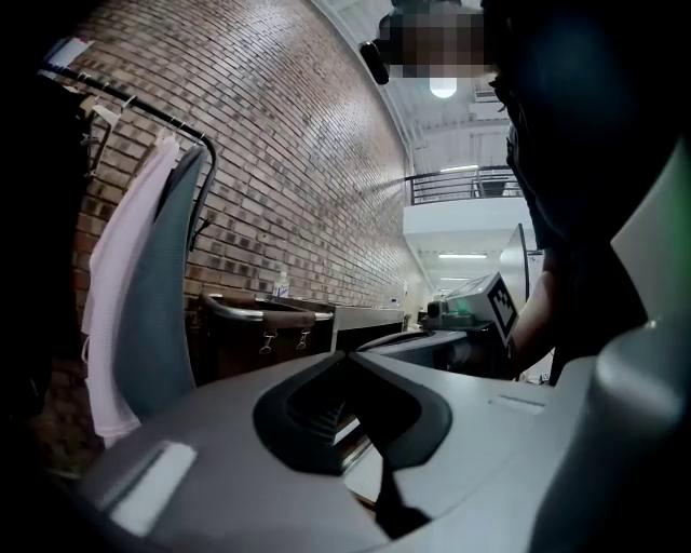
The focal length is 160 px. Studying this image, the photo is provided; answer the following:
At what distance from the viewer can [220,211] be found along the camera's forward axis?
1.890ft

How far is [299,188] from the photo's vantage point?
0.94 meters

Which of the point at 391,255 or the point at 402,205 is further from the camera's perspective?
the point at 402,205

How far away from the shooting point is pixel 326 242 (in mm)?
1174

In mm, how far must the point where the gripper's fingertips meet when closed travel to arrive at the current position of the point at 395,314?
903

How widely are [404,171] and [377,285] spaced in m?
3.14

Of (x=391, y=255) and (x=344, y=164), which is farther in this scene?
(x=391, y=255)

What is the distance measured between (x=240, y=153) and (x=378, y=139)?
7.822 ft

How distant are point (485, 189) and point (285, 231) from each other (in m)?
3.62

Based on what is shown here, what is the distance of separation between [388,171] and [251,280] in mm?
2655

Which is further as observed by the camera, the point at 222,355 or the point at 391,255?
the point at 391,255

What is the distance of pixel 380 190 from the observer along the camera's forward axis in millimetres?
2077

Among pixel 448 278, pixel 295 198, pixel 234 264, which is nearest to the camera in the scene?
pixel 234 264

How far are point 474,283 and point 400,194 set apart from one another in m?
3.27

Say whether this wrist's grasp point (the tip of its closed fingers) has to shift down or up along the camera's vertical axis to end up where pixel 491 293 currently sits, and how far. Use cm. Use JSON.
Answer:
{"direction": "up", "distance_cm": 3.4}

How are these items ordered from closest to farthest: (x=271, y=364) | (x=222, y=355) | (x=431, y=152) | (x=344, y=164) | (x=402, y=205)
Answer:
(x=222, y=355) < (x=271, y=364) < (x=344, y=164) < (x=402, y=205) < (x=431, y=152)

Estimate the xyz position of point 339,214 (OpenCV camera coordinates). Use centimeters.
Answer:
(-4.7, -49.7, 130.1)

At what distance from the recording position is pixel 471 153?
3073mm

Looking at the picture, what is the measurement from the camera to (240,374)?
11.98 inches

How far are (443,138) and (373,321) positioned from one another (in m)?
5.23

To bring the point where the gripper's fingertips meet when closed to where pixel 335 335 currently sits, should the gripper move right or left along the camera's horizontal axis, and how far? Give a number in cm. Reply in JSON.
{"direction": "left", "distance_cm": 4.0}

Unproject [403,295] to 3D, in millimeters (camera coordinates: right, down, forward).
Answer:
(1176, 430, 3172)

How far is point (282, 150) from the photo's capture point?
80.0 cm

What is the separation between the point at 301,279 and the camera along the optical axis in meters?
0.99

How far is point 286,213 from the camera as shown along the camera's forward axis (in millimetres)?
872

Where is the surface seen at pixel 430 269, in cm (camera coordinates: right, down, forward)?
(274.5, -15.2, 490.0)

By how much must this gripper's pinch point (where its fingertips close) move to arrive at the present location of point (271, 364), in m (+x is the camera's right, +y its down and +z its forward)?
(-0.190, 0.170, 0.242)
